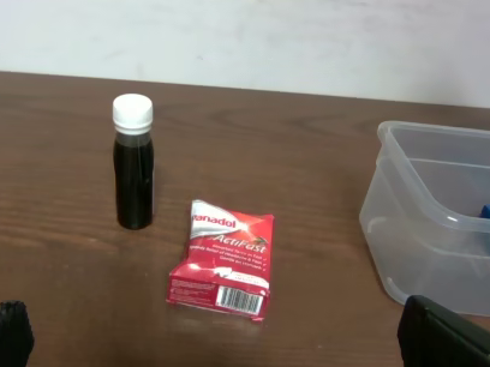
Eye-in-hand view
Query: Is the width of the white cap at column 132, row 106 under 6 cm?
[A] Yes
[B] No
Result: [A]
Query: in the picture, is the container at column 452, row 169 down or up relative to the white cap at column 132, row 106?
[A] up
[B] down
Result: [B]
Query: In the frame, is the container at column 452, row 169 to the right or to the left of the white cap at column 132, row 106?
[A] right
[B] left
Result: [A]
